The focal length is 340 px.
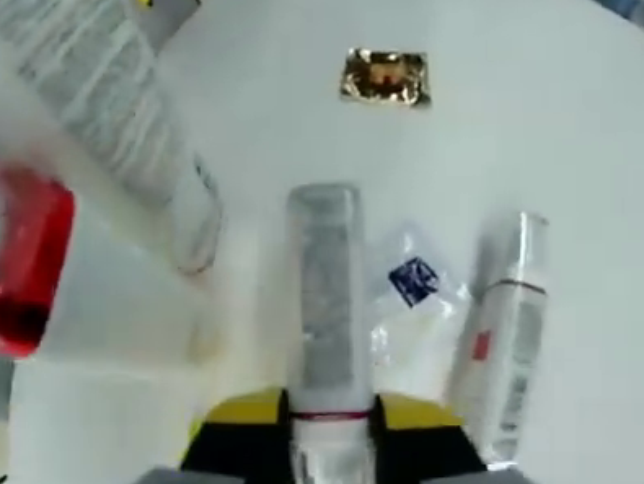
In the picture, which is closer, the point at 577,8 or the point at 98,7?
the point at 98,7

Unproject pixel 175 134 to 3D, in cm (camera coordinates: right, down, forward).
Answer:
(-4.7, -3.4, 9.8)

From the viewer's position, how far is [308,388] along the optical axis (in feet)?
0.323

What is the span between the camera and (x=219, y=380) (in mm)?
153

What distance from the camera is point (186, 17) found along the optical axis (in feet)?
0.960

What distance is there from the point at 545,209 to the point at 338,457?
7.33 inches

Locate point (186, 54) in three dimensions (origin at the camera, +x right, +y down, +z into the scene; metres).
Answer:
(-0.122, -0.166, 0.256)

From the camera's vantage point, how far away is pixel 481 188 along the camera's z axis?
19.0 centimetres

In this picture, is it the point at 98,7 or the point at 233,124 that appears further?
the point at 233,124

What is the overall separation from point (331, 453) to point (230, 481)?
0.043 m

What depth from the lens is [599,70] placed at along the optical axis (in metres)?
0.246

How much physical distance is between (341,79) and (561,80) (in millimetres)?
209

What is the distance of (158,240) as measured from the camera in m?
0.105

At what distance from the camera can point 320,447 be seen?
93 mm

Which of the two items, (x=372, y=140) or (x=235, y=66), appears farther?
(x=235, y=66)

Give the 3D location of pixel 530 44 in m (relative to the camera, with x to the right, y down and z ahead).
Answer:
(0.207, -0.200, 0.255)

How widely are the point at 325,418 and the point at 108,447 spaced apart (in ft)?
0.459

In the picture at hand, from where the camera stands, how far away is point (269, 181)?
19.6cm

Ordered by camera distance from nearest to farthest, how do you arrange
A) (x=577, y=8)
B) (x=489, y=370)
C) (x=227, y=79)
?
(x=489, y=370) < (x=227, y=79) < (x=577, y=8)

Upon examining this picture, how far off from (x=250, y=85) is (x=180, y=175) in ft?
0.520

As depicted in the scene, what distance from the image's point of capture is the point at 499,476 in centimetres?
5.4

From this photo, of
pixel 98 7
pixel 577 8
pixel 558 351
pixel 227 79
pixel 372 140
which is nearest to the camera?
pixel 98 7

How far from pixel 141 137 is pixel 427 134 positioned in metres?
0.178
